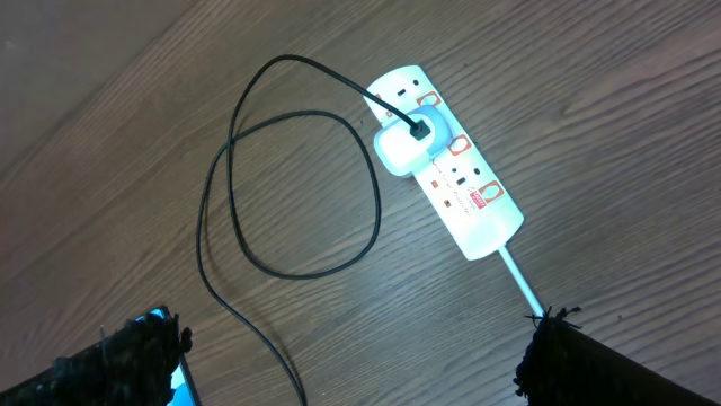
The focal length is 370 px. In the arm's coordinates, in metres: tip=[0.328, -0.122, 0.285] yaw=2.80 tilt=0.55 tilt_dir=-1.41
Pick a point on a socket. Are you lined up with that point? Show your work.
Socket: pixel (452, 169)
Going straight down, the gripper lands at: (438, 248)
Offset right in the picture ≈ 0.015 m
Offset up in the picture ≈ 0.077 m
Picture right, in the arm's axes = (cos(yaw), sin(yaw)) = (cos(2.80), sin(2.80)) = (-0.942, 0.335)
Picture up, in the arm's axes = (-sin(yaw), cos(yaw)) = (-0.335, -0.942)
Move = offset right × picture right + offset up × picture up = 0.015 × (-0.942, 0.335) + 0.077 × (-0.335, -0.942) = (-0.040, -0.068) m
Goal = tip + move = (0.328, -0.122) + (-0.040, -0.068) = (0.288, -0.190) m
Length of the move = √((-0.040)² + (-0.068)²) = 0.079 m
Lined up (within 0.02 m)? 0.079 ≥ 0.02, so no
